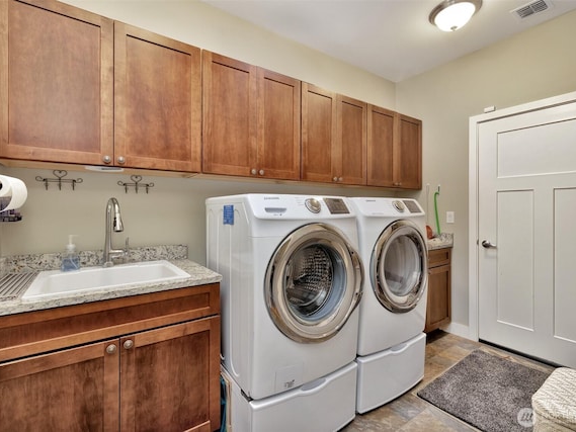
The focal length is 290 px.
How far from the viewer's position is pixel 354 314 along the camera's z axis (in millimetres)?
1651

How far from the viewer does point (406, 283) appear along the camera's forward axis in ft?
6.78

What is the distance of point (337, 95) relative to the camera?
2.39 metres

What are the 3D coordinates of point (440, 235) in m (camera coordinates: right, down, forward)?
(1.56, 0.20, 2.98)

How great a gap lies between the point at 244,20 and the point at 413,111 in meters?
2.02

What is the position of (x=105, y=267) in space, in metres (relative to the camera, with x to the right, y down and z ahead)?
(-1.03, 0.29, 1.64)

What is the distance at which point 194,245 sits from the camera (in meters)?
2.09

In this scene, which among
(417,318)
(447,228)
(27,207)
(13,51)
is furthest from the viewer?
(447,228)

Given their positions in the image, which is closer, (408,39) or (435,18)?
(435,18)

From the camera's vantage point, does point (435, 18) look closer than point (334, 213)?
No

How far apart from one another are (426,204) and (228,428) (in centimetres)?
270

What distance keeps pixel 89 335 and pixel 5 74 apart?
1.16 m

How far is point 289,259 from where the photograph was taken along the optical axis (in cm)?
140

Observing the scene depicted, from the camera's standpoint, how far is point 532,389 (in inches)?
77.4

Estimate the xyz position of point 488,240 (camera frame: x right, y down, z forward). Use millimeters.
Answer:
(1803, 218, 2629)

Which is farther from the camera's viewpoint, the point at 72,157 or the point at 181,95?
the point at 181,95

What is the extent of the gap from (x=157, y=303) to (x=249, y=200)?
623 mm

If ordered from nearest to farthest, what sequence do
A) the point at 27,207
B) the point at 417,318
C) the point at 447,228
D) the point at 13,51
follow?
the point at 13,51 < the point at 27,207 < the point at 417,318 < the point at 447,228

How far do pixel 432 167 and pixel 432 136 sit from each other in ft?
1.08

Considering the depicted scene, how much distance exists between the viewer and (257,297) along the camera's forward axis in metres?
1.33

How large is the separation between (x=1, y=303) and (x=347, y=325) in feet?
4.93

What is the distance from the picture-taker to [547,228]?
2298mm

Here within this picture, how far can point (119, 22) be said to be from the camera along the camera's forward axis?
150cm
